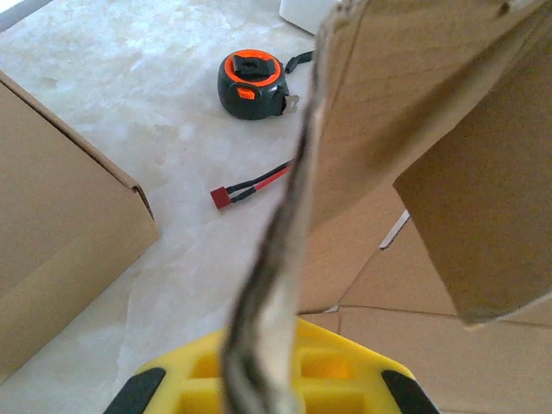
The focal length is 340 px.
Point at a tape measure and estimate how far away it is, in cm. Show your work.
Location: (254, 92)
Endpoints: (250, 49), (262, 119)
Apparent span = √((262 - 250)² + (119 - 49)²) = 71 px
Real span ≈ 5.7 cm
Depth = focal length · real span / apparent span = 340 · 5.7 / 71 = 27.3 cm
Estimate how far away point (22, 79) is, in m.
0.286
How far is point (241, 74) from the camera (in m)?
0.263
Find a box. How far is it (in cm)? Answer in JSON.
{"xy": [78, 224], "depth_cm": 17.0}
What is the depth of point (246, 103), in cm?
26.4
